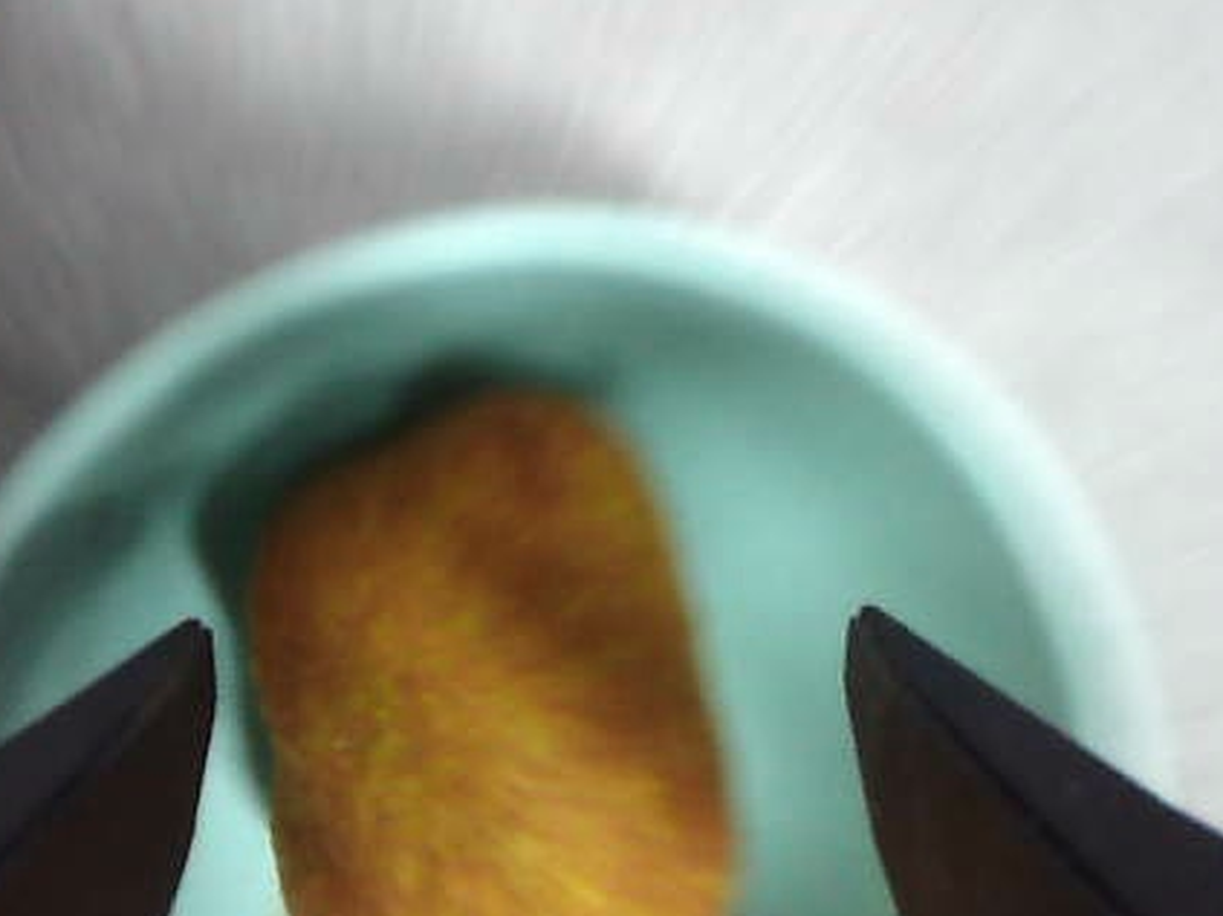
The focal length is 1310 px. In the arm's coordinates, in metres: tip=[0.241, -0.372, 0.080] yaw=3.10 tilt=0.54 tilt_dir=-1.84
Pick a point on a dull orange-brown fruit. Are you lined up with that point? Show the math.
Dull orange-brown fruit: pixel (504, 839)
Spot straight below the gripper: (535, 646)
Gap right in the image ≈ -0.003 m
Gap up in the image ≈ -0.018 m
Image right, in the arm's axes = (cos(yaw), sin(yaw)) = (cos(3.10), sin(3.10)) = (-0.999, 0.042)
Image up, in the arm's axes = (-sin(yaw), cos(yaw)) = (-0.042, -0.999)
Move = gap right · image right + gap up · image up = -0.003 · (-0.999, 0.042) + (-0.018) · (-0.042, -0.999) = (0.004, 0.018) m
Target = tip + move = (0.241, -0.372) + (0.004, 0.018) = (0.245, -0.354) m
Length of the move = √(0.004² + 0.018²) = 0.018 m
Lined up (within 0.02 m)? 0.018 < 0.02, so yes
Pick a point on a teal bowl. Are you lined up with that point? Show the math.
Teal bowl: pixel (839, 466)
Spot straight below the gripper: (535, 646)
Gap right in the image ≈ 0.035 m
Gap up in the image ≈ 0.018 m
Image right, in the arm's axes = (cos(yaw), sin(yaw)) = (cos(3.10), sin(3.10)) = (-0.999, 0.042)
Image up, in the arm's axes = (-sin(yaw), cos(yaw)) = (-0.042, -0.999)
Move = gap right · image right + gap up · image up = 0.035 · (-0.999, 0.042) + 0.018 · (-0.042, -0.999) = (-0.036, -0.017) m
Target = tip + move = (0.241, -0.372) + (-0.036, -0.017) = (0.205, -0.389) m
Length of the move = √((-0.036)² + (-0.017)²) = 0.040 m
Lined up (within 0.02 m)? 0.040 ≥ 0.02, so no
